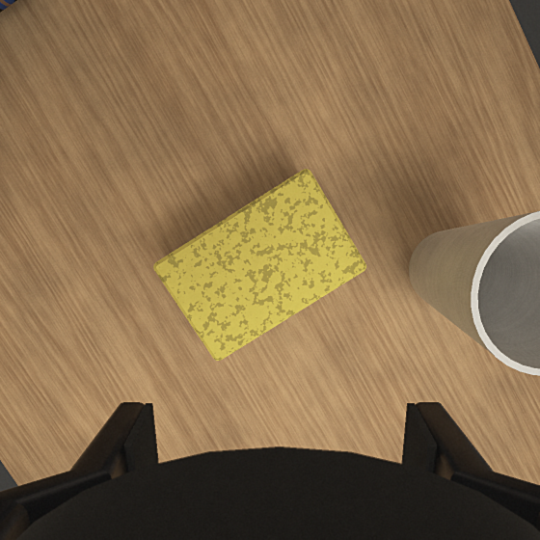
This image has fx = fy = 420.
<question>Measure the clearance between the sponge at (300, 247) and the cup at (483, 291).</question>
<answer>approx. 0.03 m</answer>
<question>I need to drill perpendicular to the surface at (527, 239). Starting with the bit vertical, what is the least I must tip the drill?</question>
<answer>approx. 83 deg</answer>
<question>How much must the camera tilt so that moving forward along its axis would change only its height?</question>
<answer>approx. 7 deg</answer>
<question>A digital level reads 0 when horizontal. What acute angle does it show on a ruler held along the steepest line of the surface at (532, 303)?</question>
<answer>approx. 83 deg</answer>
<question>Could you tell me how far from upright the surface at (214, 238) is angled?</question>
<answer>approx. 90 deg</answer>
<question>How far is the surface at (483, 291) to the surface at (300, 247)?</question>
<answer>approx. 0.13 m</answer>
